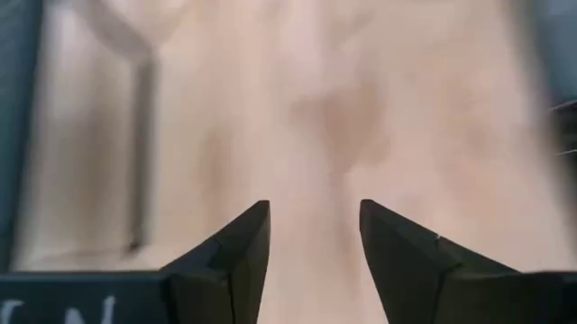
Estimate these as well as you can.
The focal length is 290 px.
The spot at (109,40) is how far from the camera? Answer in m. Its depth is about 0.34 m.
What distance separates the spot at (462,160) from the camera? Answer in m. It's 0.28 m away.
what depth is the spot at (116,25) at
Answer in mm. 342 mm, roughly.
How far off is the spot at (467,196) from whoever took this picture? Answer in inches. Depth: 11 in.
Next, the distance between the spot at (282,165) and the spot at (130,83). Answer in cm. About 20 cm apart.
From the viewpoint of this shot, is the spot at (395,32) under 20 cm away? No.
